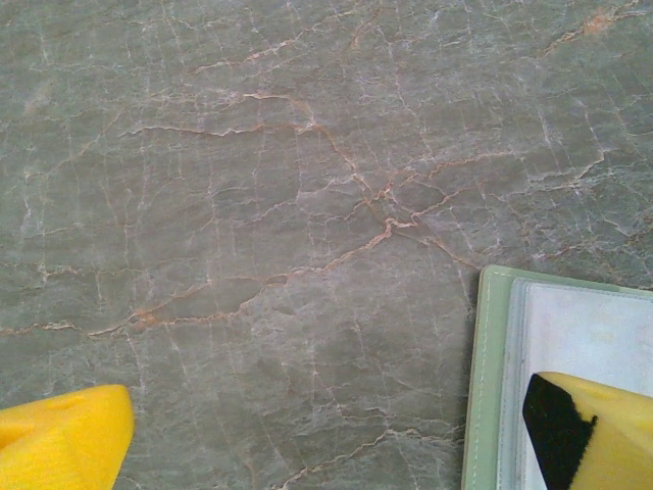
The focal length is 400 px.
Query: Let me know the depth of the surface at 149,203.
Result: about 20 centimetres
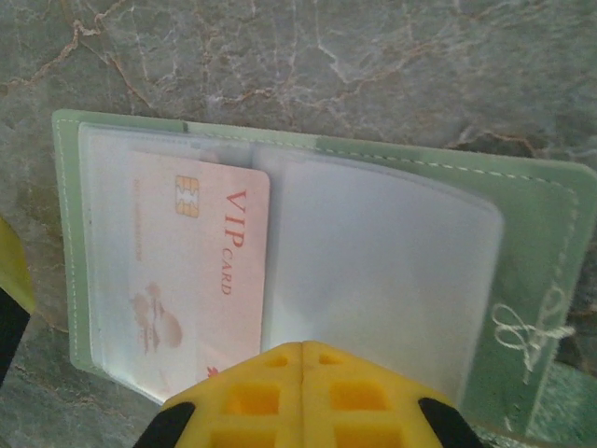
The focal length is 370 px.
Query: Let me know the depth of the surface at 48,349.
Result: about 18 centimetres
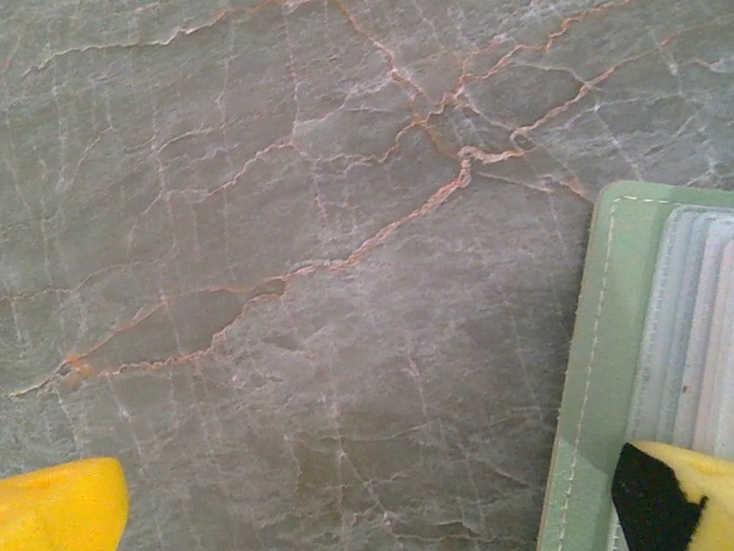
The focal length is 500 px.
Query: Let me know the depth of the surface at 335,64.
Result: about 13 centimetres
